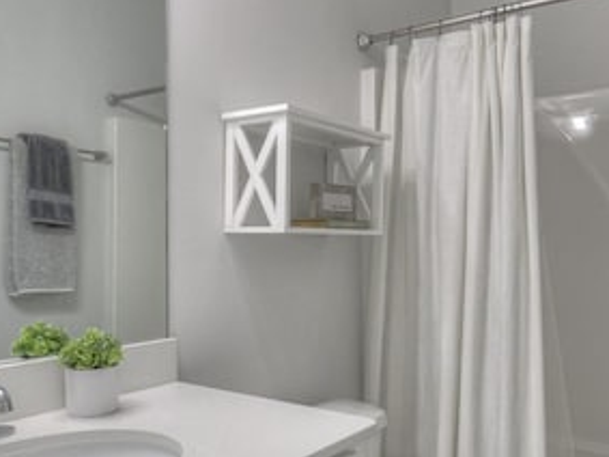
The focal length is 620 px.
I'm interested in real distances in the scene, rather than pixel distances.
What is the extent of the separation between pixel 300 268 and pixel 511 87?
0.80 metres

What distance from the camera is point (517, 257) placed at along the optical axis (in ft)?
5.68

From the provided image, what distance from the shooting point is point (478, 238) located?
177 cm

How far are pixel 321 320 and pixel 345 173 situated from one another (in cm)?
48

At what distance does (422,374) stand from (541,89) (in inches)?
54.2

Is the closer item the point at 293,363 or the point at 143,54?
the point at 143,54

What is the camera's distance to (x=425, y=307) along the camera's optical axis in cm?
190

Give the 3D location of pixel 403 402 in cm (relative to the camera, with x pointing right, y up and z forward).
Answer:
(32, -56, 195)

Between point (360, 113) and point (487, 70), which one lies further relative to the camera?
point (360, 113)

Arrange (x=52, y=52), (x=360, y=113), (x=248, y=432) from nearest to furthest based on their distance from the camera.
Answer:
(x=248, y=432)
(x=52, y=52)
(x=360, y=113)

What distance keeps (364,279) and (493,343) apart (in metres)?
0.53

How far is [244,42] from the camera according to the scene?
65.3 inches

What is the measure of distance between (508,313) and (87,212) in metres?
1.15

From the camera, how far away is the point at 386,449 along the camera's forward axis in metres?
1.96

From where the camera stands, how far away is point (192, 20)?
151 cm

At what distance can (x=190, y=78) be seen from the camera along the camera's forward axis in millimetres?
1498

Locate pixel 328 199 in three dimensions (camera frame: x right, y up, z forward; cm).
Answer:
(7, 8, 172)

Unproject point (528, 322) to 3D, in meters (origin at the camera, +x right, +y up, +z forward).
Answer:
(0.64, -0.27, 1.72)

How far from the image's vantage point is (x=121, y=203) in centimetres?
134

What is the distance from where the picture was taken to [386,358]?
200cm

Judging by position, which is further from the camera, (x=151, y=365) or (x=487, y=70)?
(x=487, y=70)

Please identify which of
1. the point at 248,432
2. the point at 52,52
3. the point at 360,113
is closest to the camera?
the point at 248,432

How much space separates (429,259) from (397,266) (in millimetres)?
118
